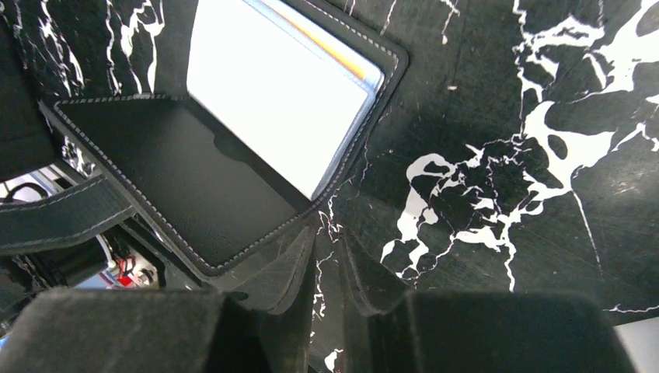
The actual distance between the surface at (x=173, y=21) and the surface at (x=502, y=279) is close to 0.223 m.
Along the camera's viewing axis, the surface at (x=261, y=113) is 0.172 m out.
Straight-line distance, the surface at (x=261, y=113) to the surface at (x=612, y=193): 0.150 m.
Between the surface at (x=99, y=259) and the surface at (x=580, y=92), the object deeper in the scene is the surface at (x=99, y=259).
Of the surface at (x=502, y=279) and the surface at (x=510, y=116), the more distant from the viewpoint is the surface at (x=502, y=279).
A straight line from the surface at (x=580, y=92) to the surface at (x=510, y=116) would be 0.022 m long.
